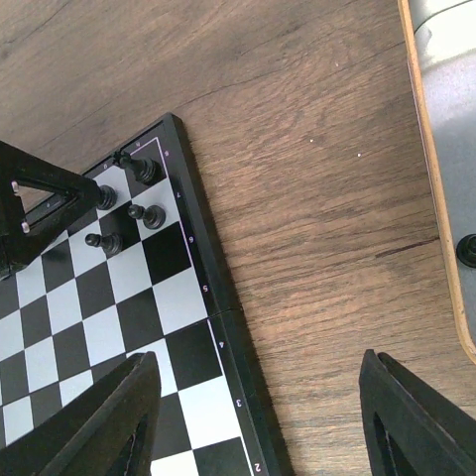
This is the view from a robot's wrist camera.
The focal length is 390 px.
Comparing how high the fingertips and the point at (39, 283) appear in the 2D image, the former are lower.
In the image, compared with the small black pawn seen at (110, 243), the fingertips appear lower.
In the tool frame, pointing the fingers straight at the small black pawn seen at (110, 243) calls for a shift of 97 mm to the left and 39 mm down.
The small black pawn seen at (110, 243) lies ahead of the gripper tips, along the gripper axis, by 155 mm.
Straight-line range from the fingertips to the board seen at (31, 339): 254 mm.
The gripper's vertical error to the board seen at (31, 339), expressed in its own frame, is 117 mm down.
